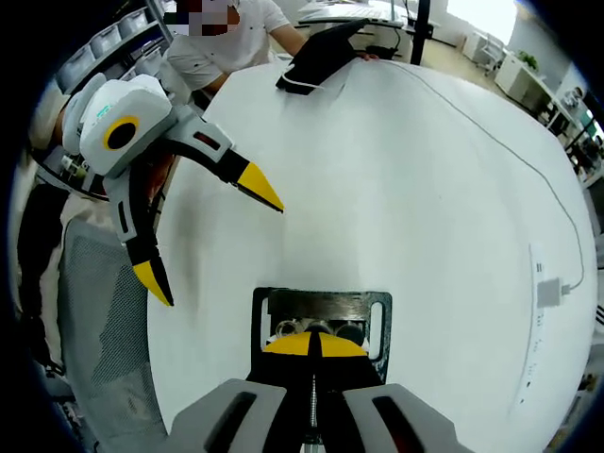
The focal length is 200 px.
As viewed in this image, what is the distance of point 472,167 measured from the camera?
21.2cm

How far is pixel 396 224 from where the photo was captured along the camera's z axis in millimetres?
202

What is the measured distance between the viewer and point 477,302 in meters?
0.165

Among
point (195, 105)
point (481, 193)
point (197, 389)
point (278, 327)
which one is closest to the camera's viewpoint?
point (278, 327)

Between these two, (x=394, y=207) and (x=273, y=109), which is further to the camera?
(x=273, y=109)

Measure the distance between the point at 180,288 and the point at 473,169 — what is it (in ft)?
1.432

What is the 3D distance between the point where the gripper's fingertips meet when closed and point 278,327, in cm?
3.8

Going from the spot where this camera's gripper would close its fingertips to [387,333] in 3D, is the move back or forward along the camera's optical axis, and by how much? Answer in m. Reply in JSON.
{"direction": "forward", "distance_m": 0.043}

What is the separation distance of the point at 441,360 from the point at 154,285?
0.292m

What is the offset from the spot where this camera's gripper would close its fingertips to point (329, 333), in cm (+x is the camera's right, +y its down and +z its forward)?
(0.8, 0.6, 0.7)

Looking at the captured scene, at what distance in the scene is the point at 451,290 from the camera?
175 mm

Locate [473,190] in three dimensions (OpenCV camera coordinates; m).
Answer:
(0.220, -0.067, 0.203)

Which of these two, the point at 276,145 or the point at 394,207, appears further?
the point at 276,145

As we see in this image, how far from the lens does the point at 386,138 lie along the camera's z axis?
0.236m

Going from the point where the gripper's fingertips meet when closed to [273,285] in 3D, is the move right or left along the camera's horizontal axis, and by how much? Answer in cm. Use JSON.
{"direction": "left", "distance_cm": 4.4}

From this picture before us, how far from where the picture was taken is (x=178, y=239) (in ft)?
0.748

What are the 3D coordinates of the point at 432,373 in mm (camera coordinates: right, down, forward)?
(131, 146, 151)

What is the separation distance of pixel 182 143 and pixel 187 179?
0.532 ft

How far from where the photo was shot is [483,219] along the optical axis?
190mm

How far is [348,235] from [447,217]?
0.125 m

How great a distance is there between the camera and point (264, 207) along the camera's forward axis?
0.224 m

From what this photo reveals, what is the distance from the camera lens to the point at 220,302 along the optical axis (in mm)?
199

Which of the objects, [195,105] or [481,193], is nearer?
[481,193]

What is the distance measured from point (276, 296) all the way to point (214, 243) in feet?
0.388

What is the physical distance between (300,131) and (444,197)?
21.1 cm

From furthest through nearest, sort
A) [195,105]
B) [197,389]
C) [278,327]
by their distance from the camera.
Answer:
[195,105] → [197,389] → [278,327]

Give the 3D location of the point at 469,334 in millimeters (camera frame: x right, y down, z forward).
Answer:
(180, 110, 156)
